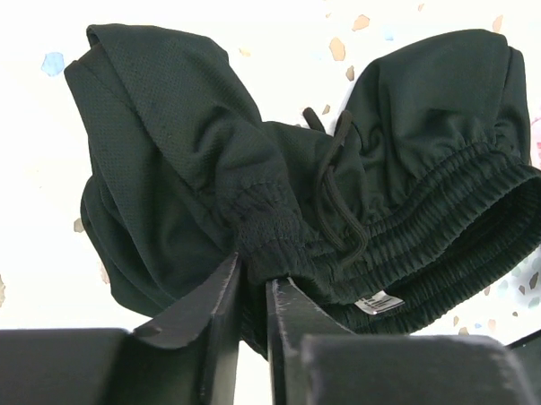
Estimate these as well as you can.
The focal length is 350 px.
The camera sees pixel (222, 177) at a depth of 155 millimetres.
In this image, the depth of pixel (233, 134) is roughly 162 millimetres.
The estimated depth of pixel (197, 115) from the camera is 162 millimetres.
